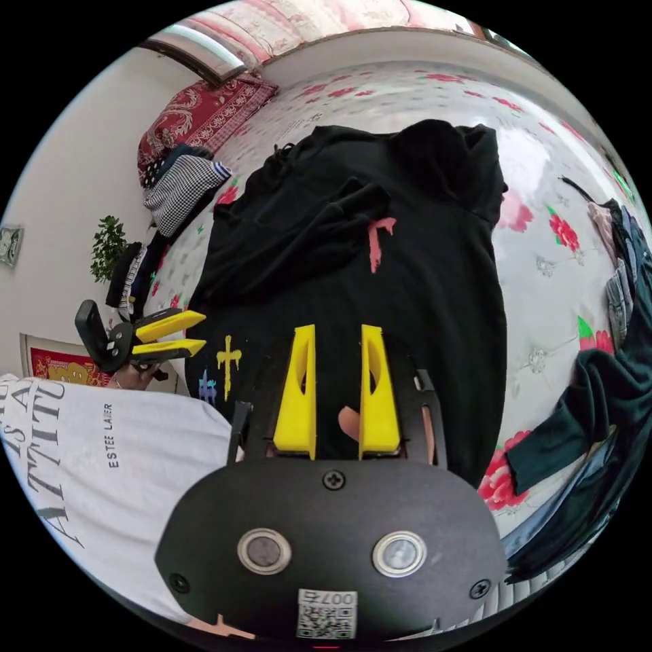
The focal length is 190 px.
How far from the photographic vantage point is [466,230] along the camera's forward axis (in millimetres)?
198

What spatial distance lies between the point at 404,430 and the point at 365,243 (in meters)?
0.268

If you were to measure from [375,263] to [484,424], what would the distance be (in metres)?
0.256

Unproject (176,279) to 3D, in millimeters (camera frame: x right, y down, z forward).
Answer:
(-564, -197, 565)

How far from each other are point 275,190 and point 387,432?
19.44 inches

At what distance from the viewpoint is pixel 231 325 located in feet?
1.145

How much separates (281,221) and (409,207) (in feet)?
0.795

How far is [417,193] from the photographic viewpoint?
0.240m

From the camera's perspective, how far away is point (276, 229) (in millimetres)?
334

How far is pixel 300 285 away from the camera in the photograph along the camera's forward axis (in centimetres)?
29.5

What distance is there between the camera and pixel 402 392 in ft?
0.240

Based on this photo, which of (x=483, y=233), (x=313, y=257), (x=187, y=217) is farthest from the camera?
(x=187, y=217)

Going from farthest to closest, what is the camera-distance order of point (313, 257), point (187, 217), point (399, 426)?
point (187, 217)
point (313, 257)
point (399, 426)

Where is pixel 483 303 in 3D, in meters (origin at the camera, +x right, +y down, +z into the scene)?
(0.195, -0.035, 0.188)

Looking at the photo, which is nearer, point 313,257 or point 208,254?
point 313,257

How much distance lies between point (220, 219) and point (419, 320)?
1.734 feet

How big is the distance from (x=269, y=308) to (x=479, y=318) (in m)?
0.312

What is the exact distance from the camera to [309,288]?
0.287 m

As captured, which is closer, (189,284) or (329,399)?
(329,399)

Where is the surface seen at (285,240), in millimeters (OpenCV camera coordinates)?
(-73, -161, 310)

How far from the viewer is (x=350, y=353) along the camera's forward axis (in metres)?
0.247

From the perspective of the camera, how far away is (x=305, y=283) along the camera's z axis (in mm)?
292

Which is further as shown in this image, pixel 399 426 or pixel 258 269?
pixel 258 269
